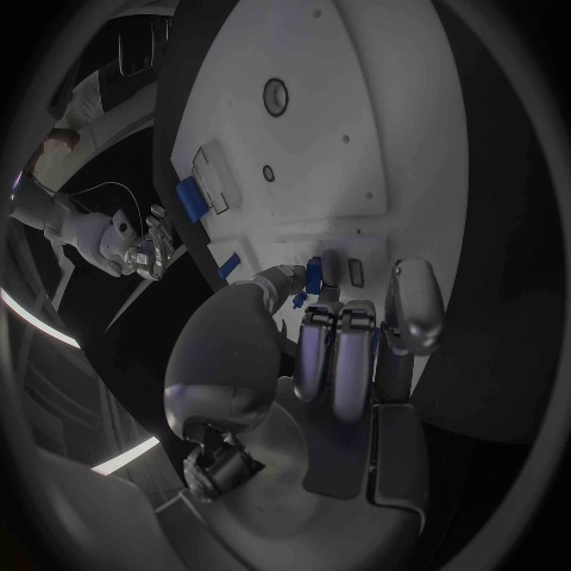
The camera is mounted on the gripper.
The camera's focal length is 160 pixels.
Find the depth of the surface at (x=365, y=167). -> Approximately 3.0 in
What depth would a depth sensor at the camera report for the surface at (x=308, y=296)? -> Approximately 8.3 in
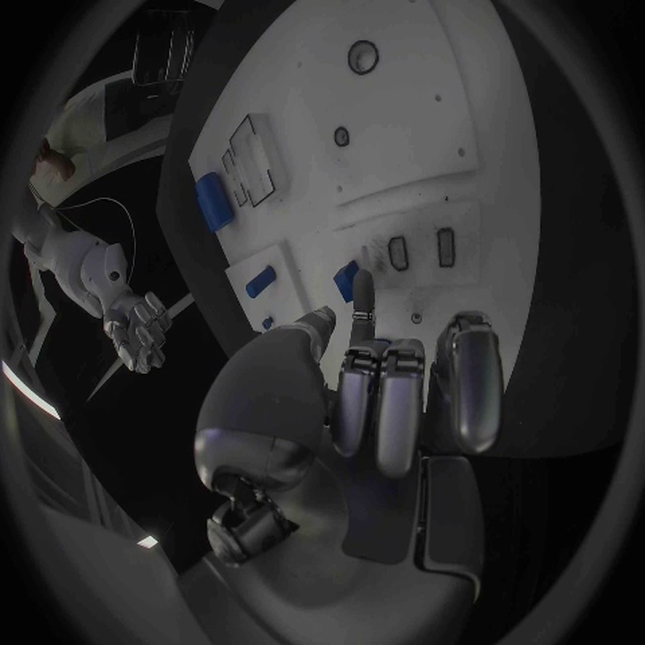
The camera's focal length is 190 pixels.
Find the depth of the surface at (x=485, y=249). -> Approximately 3.9 in
What depth would a depth sensor at the camera report for the surface at (x=425, y=242)? -> Approximately 4.6 in
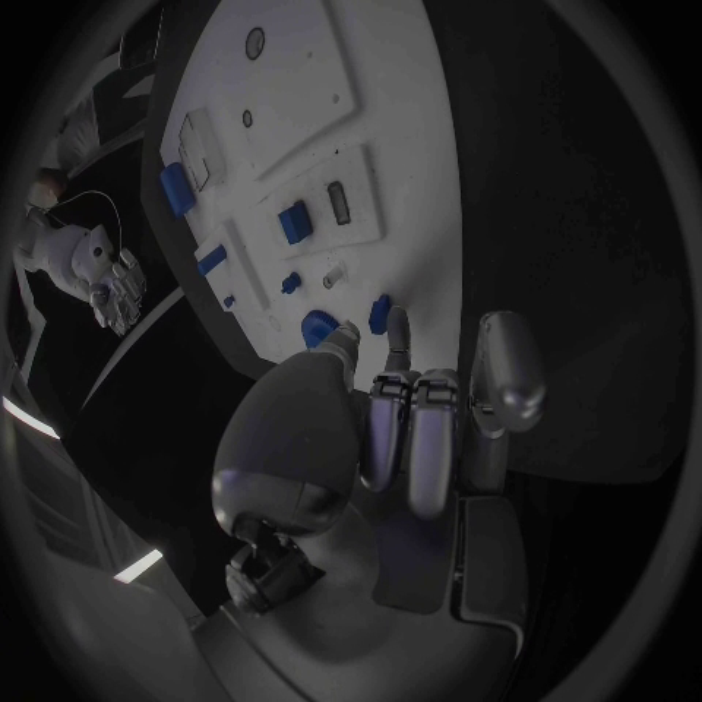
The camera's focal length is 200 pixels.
Find the depth of the surface at (x=321, y=158). -> Approximately 4.4 in
What depth would a depth sensor at the camera report for the surface at (x=382, y=319)? -> Approximately 5.8 in
